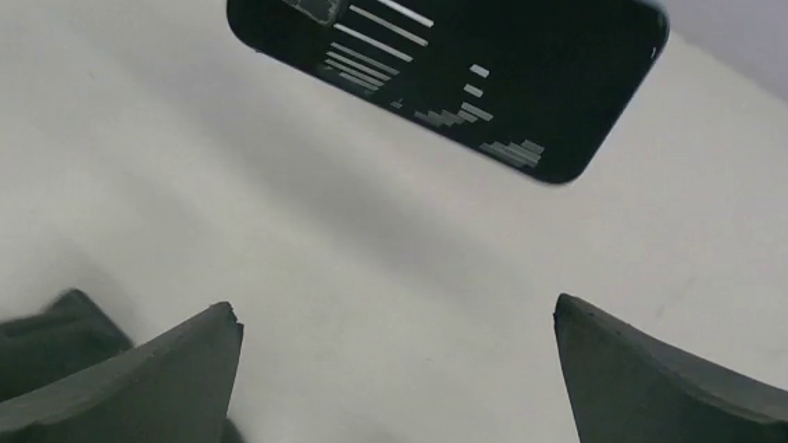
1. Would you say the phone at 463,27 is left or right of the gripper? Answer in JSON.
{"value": "right"}
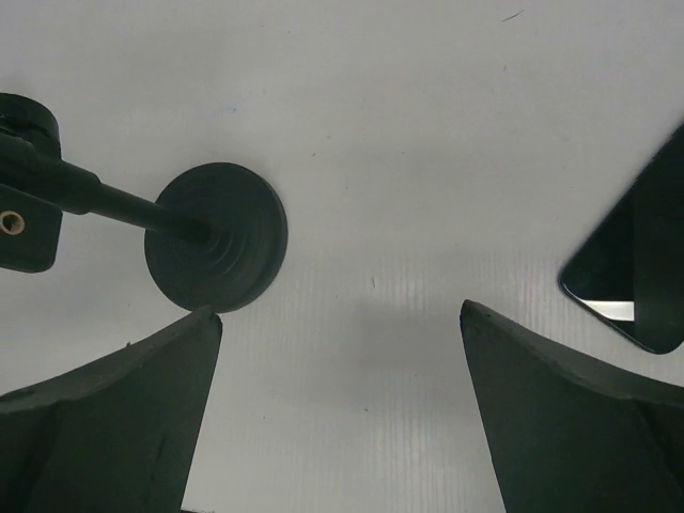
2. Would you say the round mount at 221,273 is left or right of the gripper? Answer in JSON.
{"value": "left"}
